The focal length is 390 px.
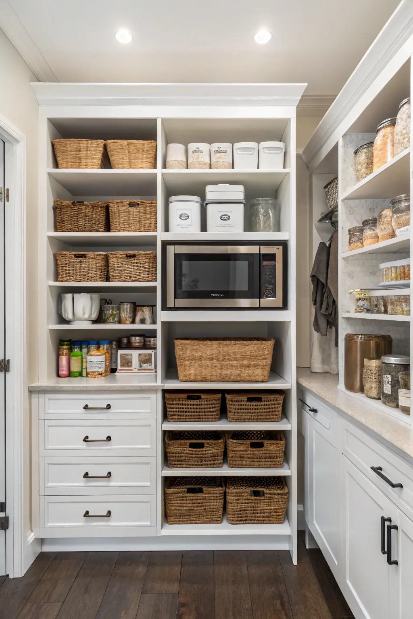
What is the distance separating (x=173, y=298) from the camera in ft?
6.96

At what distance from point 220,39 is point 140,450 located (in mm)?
2201

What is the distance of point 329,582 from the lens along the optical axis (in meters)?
1.92

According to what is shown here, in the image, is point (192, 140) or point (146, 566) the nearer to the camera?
point (146, 566)

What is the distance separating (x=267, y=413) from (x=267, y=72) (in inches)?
78.4

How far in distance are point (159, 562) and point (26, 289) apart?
160 cm

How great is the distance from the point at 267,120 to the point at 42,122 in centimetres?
125

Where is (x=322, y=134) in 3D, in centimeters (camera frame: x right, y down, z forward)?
(67, -101, 223)

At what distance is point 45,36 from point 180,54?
0.69m

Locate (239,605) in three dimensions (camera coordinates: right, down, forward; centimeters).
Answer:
(15, 134, 176)

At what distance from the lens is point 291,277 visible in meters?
2.13

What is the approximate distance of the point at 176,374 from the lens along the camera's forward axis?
2.39 meters

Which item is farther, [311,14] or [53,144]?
[53,144]

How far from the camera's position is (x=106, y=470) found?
2.13 metres

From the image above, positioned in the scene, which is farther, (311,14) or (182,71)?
(182,71)

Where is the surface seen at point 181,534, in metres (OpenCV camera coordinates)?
(-0.14, 1.22, 2.10)

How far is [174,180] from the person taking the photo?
227 cm

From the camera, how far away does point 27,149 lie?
2.04 metres

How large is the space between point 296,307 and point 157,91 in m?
1.57

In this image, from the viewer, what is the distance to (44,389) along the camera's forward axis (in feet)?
6.86

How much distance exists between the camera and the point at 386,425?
4.43ft
